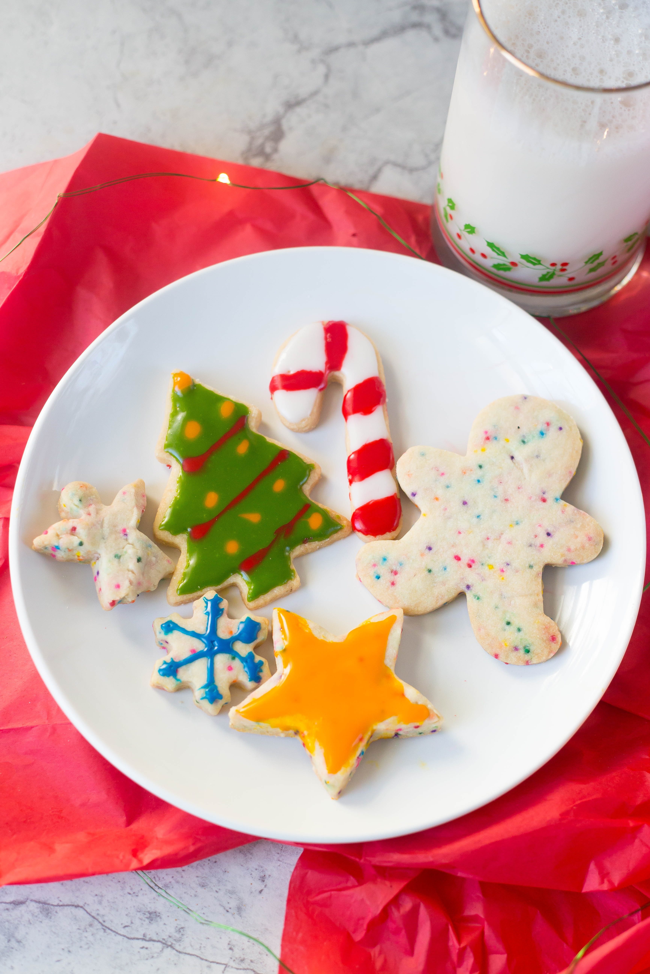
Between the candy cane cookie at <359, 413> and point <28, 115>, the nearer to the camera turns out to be the candy cane cookie at <359, 413>.
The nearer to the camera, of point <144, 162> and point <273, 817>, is point <273, 817>.
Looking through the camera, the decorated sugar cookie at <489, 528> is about 0.39 m away.
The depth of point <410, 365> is 0.41 m.
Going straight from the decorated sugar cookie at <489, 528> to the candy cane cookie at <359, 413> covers 0.06 m.
